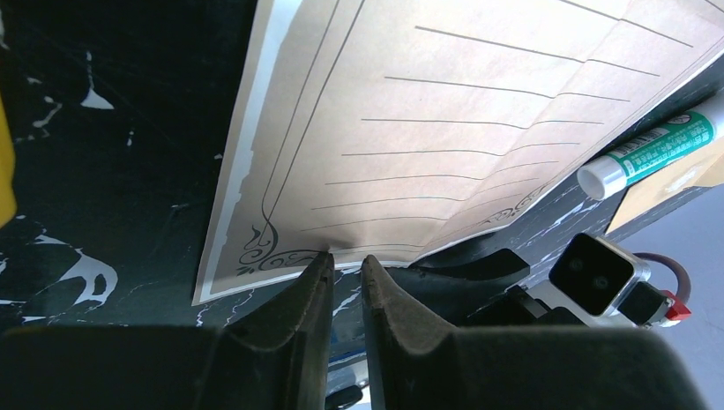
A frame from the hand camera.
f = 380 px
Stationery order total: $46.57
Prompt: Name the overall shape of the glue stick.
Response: A cylinder

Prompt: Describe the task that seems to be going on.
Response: A gripper seems to be picking up or handling a sheet of lined paper on a dark surface.

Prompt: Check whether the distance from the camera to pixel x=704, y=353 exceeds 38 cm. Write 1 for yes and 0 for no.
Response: 1

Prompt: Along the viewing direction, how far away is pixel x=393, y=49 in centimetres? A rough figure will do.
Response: 8 cm

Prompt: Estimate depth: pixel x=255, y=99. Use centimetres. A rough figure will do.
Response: 7 cm

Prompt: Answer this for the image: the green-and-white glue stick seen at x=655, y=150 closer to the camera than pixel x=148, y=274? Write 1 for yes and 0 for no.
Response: 0

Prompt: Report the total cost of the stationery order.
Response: The stationery order total is $46.57.

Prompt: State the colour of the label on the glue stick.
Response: The label on the glue stick is green.

